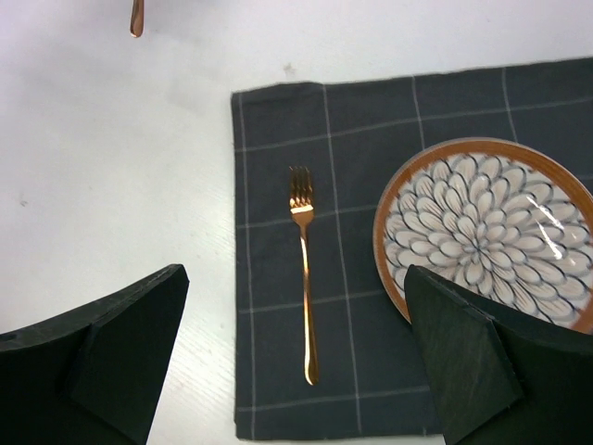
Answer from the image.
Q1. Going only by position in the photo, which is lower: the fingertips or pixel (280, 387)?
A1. Pixel (280, 387).

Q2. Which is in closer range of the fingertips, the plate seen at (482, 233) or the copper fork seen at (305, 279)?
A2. The copper fork.

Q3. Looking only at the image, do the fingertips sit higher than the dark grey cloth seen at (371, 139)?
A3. No.

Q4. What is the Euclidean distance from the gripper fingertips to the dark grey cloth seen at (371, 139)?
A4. 28.2 centimeters.

